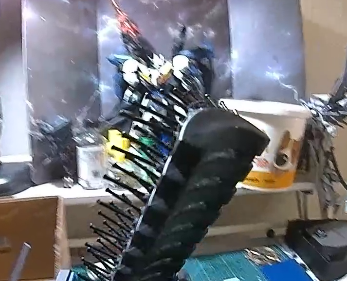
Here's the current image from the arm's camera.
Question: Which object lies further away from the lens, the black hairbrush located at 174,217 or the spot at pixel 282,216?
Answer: The spot at pixel 282,216

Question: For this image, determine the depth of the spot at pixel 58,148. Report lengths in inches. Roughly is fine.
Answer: 18 in

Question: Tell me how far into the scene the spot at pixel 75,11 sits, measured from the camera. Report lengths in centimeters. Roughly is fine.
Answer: 52 cm

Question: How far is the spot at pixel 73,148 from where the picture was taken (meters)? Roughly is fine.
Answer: 0.48 m

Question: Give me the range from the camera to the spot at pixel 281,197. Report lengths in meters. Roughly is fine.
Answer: 0.67 m

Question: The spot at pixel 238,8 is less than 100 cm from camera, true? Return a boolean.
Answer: True

